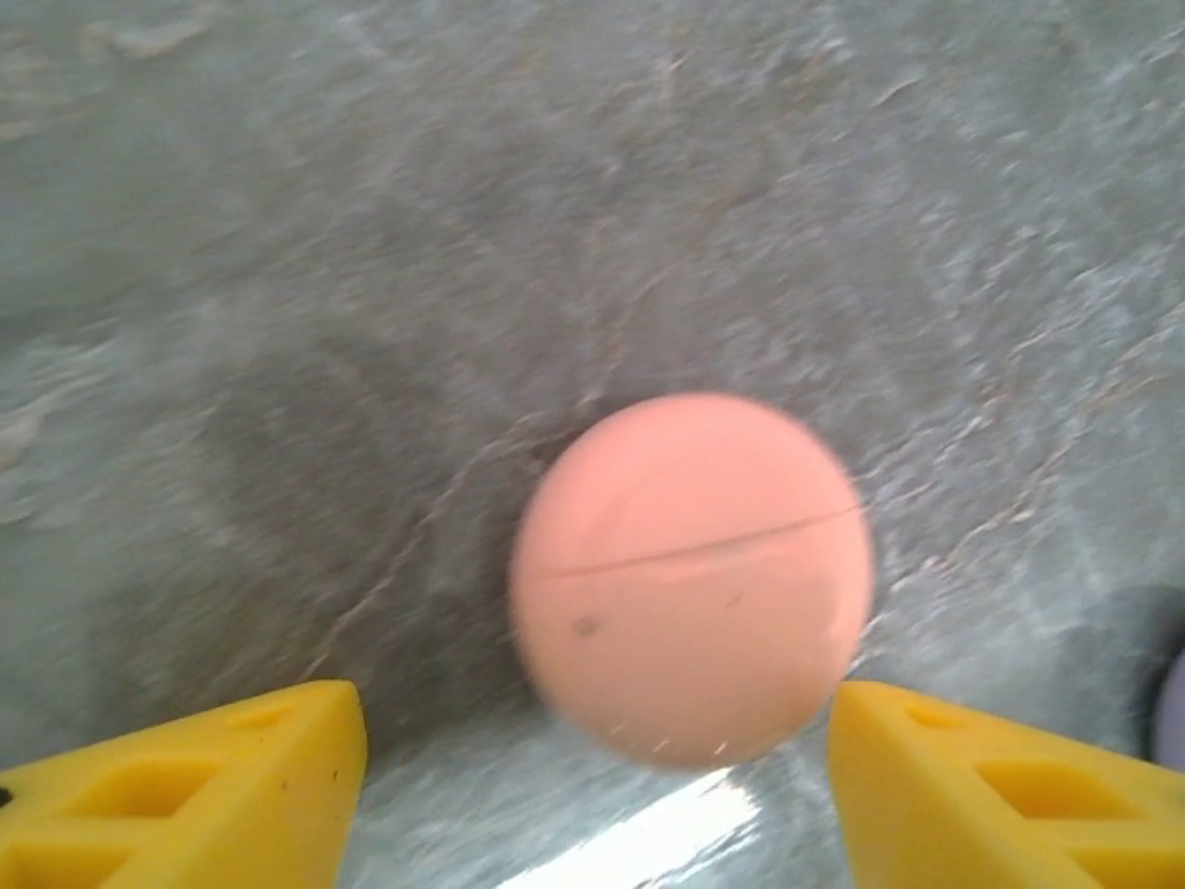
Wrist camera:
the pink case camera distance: 0.087 m
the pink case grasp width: 0.049 m
